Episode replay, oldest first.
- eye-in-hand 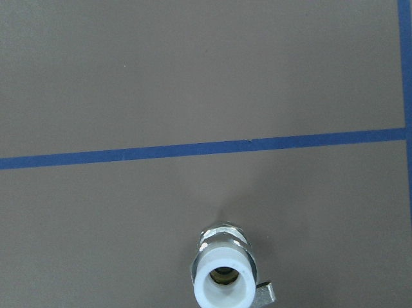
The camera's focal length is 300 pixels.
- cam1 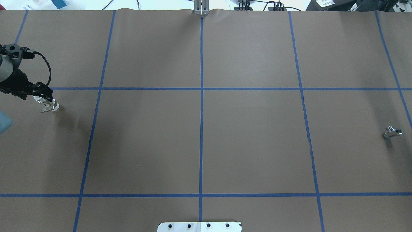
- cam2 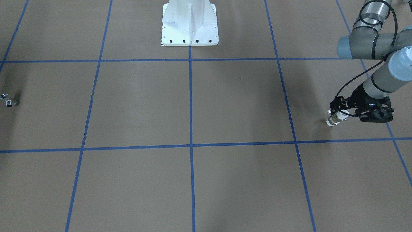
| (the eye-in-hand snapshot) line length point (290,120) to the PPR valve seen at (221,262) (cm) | 11.5 |
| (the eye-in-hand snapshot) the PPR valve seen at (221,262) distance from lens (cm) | 17.9 |
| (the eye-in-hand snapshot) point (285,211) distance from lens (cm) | 22.8 |
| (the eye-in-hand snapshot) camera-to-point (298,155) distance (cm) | 22.5 |
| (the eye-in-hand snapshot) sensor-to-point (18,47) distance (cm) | 23.2 |
